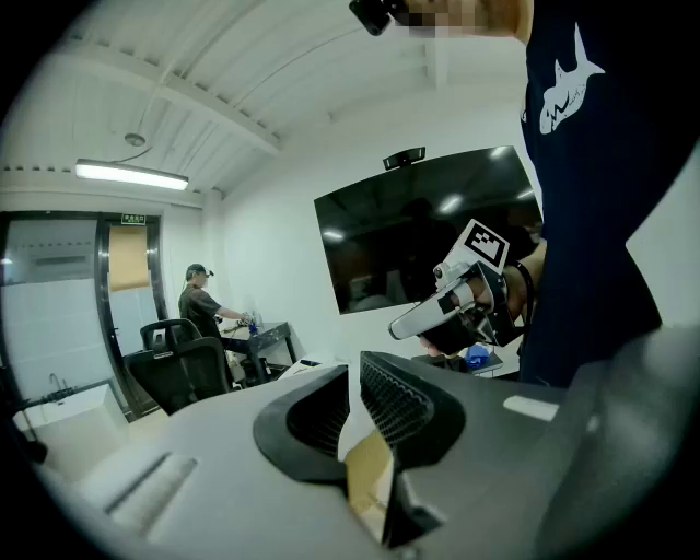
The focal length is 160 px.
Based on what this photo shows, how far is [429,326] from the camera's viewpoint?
171 millimetres

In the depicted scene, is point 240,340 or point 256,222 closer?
point 240,340

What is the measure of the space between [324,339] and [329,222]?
111.2cm

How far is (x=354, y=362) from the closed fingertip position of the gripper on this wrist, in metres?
1.51

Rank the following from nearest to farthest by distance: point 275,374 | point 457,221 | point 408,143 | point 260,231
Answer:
point 457,221
point 408,143
point 275,374
point 260,231

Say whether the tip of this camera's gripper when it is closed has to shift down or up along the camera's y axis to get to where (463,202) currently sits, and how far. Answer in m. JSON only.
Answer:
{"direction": "up", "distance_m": 0.400}

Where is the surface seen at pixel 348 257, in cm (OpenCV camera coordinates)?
(-2.5, -8.9, 88.9)

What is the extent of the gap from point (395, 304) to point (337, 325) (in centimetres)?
77.4

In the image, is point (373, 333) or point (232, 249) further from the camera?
point (232, 249)

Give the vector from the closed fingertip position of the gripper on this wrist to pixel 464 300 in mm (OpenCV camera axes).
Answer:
(119, -23, 57)

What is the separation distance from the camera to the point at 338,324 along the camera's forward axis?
1.44 metres

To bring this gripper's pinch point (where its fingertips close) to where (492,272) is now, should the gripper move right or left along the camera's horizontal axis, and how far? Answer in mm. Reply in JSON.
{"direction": "right", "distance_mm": 151}

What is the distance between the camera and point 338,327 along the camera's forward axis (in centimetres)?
144.5

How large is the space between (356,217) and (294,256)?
92.1 cm

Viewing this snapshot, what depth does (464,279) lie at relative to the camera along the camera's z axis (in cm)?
17.2

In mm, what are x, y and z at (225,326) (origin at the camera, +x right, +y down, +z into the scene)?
(-1790, 744, 1937)

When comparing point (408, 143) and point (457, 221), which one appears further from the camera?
point (408, 143)

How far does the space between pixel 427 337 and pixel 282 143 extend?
227.5 centimetres

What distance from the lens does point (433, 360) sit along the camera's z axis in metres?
0.78

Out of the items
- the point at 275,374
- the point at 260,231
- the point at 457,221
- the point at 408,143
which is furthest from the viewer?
the point at 260,231

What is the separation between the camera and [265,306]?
1.77 meters

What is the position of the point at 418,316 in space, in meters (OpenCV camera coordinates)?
(0.074, 0.048, 0.176)

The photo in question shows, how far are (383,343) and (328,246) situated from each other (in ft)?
3.04

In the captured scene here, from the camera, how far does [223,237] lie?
2.03 metres

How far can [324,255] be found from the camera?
4.723 ft

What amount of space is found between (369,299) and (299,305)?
96.2 cm

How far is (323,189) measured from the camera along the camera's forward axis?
55.08 inches
